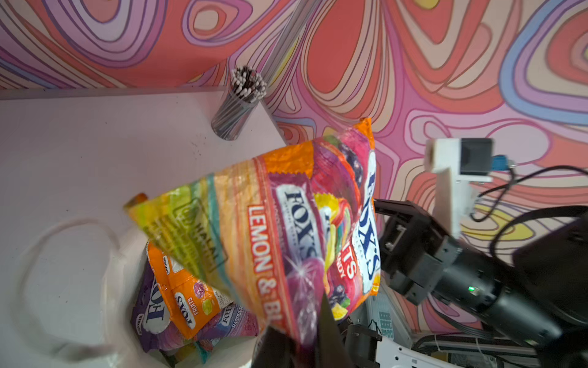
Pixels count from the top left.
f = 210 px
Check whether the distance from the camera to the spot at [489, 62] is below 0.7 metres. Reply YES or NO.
YES

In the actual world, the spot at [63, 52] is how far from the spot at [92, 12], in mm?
96 millimetres

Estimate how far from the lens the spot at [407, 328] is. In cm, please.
70.5 centimetres

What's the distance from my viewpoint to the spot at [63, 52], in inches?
15.5 inches

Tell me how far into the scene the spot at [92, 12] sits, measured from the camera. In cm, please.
37.2 centimetres

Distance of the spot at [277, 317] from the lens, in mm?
61 millimetres

